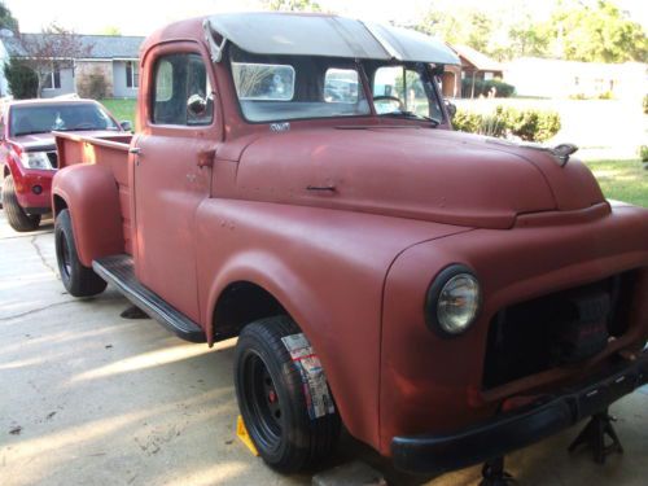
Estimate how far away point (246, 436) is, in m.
3.296
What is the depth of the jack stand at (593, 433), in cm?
306.8
